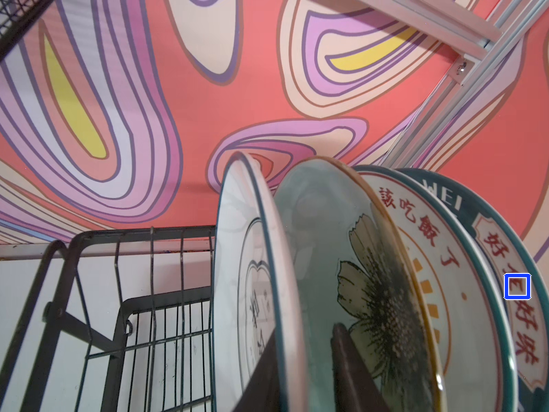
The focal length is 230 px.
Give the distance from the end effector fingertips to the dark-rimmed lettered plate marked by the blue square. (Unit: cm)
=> The dark-rimmed lettered plate marked by the blue square is located 11.6 centimeters from the end effector's fingertips.
